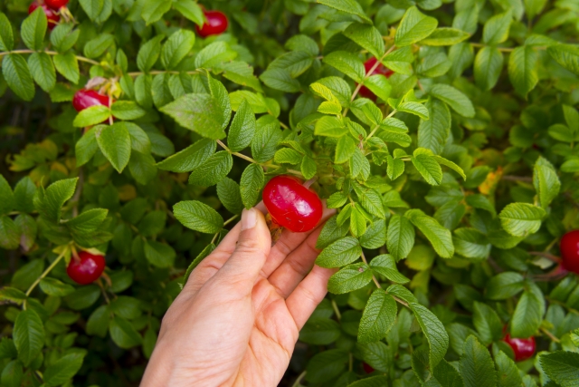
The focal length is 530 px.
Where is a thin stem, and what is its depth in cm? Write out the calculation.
Location: (47, 271)
Edges: (26, 295), (68, 247)
Apparent size = √((68 − 26)² + (295 − 247)²) = 64 px
Actual size ≈ 3.6 cm
Distance from the camera = focal length × actual size / apparent size = 530 × 3.6 / 64 = 29.8 cm
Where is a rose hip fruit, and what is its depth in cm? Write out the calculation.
Location: (292, 204)
Edges: (267, 183), (317, 225)
Apparent size = √((317 − 267)² + (225 − 183)²) = 65 px
Actual size ≈ 3.0 cm
Distance from the camera = focal length × actual size / apparent size = 530 × 3.0 / 65 = 24.5 cm
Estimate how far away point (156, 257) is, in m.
0.330
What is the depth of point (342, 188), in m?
0.245
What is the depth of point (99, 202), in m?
0.328
